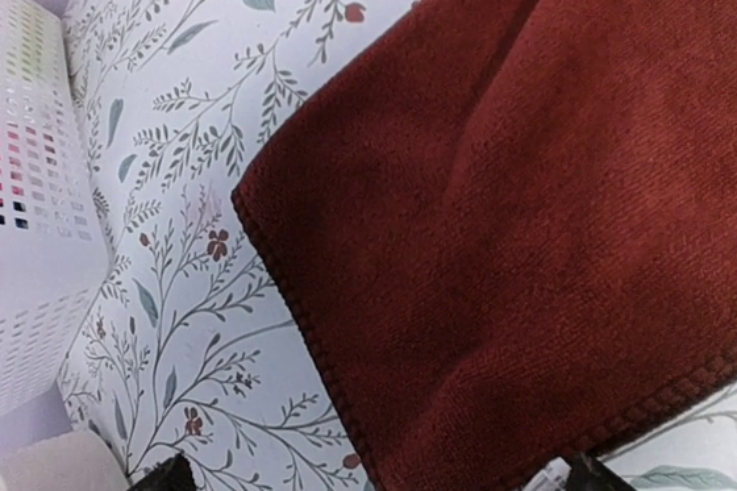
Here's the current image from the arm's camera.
Input: The white basket at <33, 246> sits toward which compass direction, west or east, if this photo was taken with the camera level and looking south?
Output: east
Input: Which way, left or right, should the towel at <524, 227> be pushed, as seen from the camera, to bring it to the middle of the picture?
Output: left
